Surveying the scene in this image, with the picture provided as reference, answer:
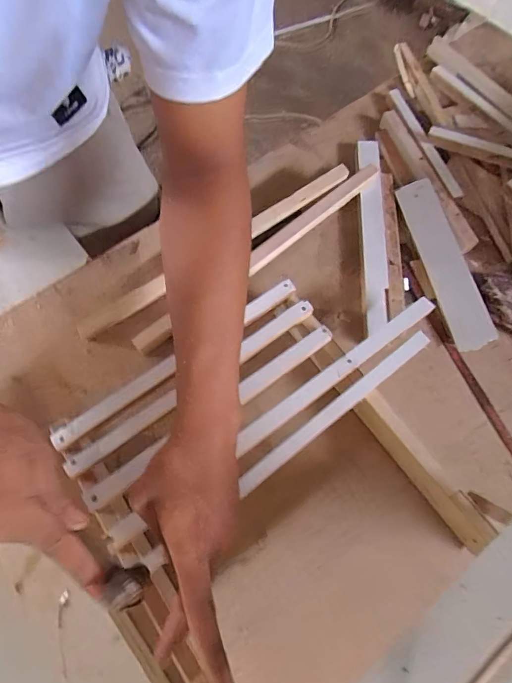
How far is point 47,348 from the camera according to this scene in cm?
46.9

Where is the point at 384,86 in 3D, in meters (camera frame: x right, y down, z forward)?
(0.220, -0.436, 0.676)

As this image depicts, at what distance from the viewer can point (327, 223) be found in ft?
1.826

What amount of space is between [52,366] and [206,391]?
235 mm

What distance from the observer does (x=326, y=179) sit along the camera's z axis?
0.537 meters

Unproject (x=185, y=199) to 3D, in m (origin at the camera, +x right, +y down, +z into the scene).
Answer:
(-0.060, -0.120, 0.336)

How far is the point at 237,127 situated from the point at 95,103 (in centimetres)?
24.8

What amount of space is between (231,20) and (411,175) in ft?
1.328

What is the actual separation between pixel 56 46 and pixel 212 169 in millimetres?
130

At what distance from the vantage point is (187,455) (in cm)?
31.0

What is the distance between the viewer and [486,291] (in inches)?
19.81

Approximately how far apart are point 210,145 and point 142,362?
0.852ft

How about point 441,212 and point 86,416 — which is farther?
point 441,212

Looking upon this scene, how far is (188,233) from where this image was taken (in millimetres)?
340

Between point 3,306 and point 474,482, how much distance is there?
58.7 centimetres

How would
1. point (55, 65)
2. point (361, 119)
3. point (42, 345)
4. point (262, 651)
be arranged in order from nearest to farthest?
1. point (55, 65)
2. point (262, 651)
3. point (42, 345)
4. point (361, 119)

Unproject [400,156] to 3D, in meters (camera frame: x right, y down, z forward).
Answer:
(0.218, -0.278, 0.595)

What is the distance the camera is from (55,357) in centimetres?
46.5

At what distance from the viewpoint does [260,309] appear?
455 mm

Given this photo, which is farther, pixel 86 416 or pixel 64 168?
pixel 64 168

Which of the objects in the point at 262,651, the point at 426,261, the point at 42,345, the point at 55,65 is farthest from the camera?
the point at 426,261

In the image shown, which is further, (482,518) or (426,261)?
(426,261)

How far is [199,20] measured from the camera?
0.250m
